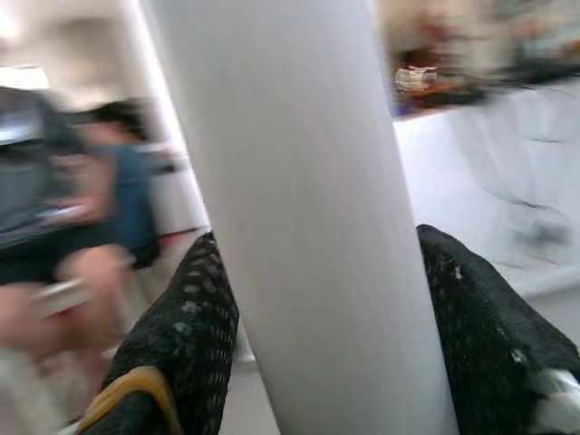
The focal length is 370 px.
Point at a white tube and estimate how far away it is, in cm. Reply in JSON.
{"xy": [308, 227], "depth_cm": 5.6}
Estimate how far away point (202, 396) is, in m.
0.063
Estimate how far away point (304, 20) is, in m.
0.053
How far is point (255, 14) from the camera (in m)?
0.053
